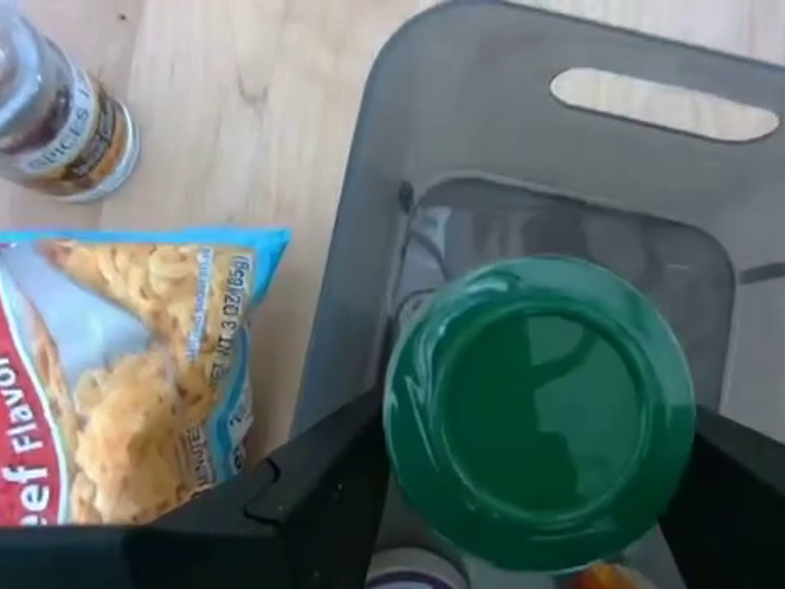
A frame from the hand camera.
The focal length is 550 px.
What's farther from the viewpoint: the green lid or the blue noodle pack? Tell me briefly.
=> Probably the blue noodle pack.
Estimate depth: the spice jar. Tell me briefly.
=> It's about 13.6 cm away.
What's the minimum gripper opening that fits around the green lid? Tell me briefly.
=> It measures about 4.4 cm.
